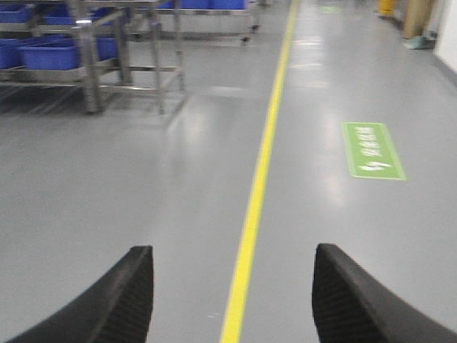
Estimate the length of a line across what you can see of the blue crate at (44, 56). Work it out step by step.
Physical size ≈ 37.8 cm
Opposite edges: (23, 60), (79, 52)
Size in the image = √((79 - 23)² + (60 - 52)²) = 57 px
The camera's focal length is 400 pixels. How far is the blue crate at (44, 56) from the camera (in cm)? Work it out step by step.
Depth = focal length · physical size / size in the image = 400 · 37.8 / 57 = 265.3 cm
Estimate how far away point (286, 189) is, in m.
2.075
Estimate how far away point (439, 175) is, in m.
2.180
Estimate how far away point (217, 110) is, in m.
3.050
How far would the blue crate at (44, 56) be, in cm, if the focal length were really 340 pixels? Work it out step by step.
Depth = focal length · physical size / size in the image = 340 · 37.8 / 57 = 225.5 cm
